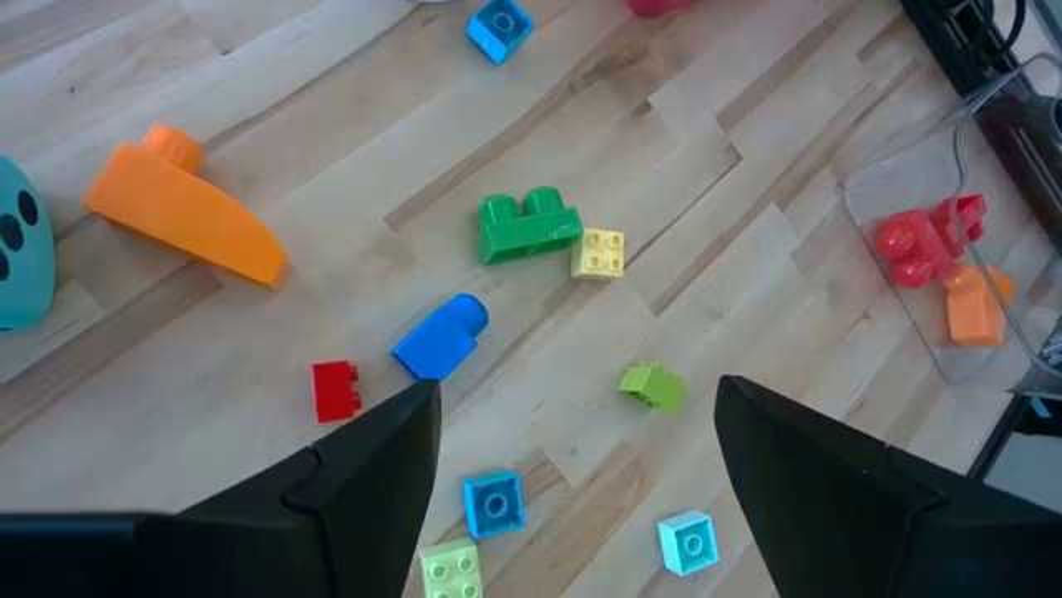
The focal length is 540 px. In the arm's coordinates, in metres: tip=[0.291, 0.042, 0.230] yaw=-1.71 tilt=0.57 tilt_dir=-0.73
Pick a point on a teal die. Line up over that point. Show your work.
Teal die: pixel (27, 241)
Going straight down, the gripper lands at: (422, 378)
Error right in the image: about -0.193 m
Error up in the image: about 0.067 m
Image right, in the arm's axes = (cos(yaw), sin(yaw)) = (cos(-1.71), sin(-1.71)) = (-0.139, -0.990)
Image up, in the arm's axes = (-sin(yaw), cos(yaw)) = (0.990, -0.139)
Move = error right * image right + error up * image up = -0.193 * (-0.139, -0.990) + 0.067 * (0.990, -0.139) = (0.093, 0.182) m
Goal = tip + move = (0.291, 0.042) + (0.093, 0.182) = (0.384, 0.224) m
Length of the move = sqrt(0.093^2 + 0.182^2) = 0.204 m
Lined up before the move (within 0.02 m)? 0.204 >= 0.02, so no
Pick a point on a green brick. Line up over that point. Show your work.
Green brick: pixel (651, 382)
Going straight down, the gripper lands at: (422, 378)
Error right in the image: about 0.146 m
Error up in the image: about -0.004 m
Image right, in the arm's axes = (cos(yaw), sin(yaw)) = (cos(-1.71), sin(-1.71)) = (-0.139, -0.990)
Image up, in the arm's axes = (-sin(yaw), cos(yaw)) = (0.990, -0.139)
Move = error right * image right + error up * image up = 0.146 * (-0.139, -0.990) + (-0.004) * (0.990, -0.139) = (-0.024, -0.144) m
Goal = tip + move = (0.291, 0.042) + (-0.024, -0.144) = (0.267, -0.102) m
Length of the move = sqrt((-0.024)^2 + (-0.144)^2) = 0.146 m
Lined up before the move (within 0.02 m)? 0.146 >= 0.02, so no
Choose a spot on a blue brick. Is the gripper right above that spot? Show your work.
Blue brick: pixel (495, 515)
Going straight down, the gripper lands at: (422, 378)
Error right in the image: about 0.042 m
Error up in the image: about -0.081 m
Image right, in the arm's axes = (cos(yaw), sin(yaw)) = (cos(-1.71), sin(-1.71)) = (-0.139, -0.990)
Image up, in the arm's axes = (-sin(yaw), cos(yaw)) = (0.990, -0.139)
Move = error right * image right + error up * image up = 0.042 * (-0.139, -0.990) + (-0.081) * (0.990, -0.139) = (-0.086, -0.030) m
Goal = tip + move = (0.291, 0.042) + (-0.086, -0.030) = (0.205, 0.012) m
Length of the move = sqrt((-0.086)^2 + (-0.030)^2) = 0.091 m
Lined up (within 0.02 m)? 0.091 >= 0.02, so no
